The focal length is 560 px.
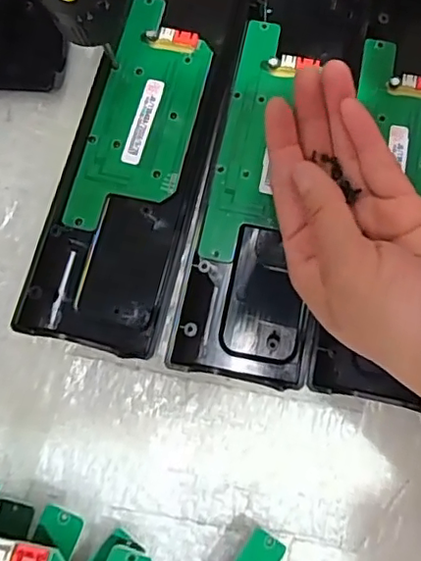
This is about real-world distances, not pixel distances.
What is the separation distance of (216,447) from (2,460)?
0.104 meters

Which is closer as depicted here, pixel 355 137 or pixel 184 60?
pixel 355 137

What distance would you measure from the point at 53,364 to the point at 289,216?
147 millimetres

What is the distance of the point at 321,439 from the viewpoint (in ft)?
0.987

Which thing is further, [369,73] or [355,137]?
[369,73]

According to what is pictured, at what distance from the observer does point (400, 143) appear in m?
0.295

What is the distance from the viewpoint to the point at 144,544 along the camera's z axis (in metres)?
0.303

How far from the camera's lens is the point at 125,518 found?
305 mm

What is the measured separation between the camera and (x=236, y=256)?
30.3cm

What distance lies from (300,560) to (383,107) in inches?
9.11

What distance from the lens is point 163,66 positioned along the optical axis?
30.3cm

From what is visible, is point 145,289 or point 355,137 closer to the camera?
point 355,137

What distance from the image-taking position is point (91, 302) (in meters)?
0.304

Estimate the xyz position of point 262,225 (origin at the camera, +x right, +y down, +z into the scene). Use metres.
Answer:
(0.028, -0.031, 0.301)

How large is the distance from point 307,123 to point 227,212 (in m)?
0.073

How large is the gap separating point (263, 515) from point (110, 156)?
0.194m

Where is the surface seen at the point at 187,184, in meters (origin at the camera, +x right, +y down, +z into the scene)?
(-0.012, -0.053, 0.303)

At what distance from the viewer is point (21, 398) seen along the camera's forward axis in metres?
0.313

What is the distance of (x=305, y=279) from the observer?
0.236 m

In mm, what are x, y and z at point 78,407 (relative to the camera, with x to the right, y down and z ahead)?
(-63, 58, 309)

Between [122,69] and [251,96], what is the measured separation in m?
0.076
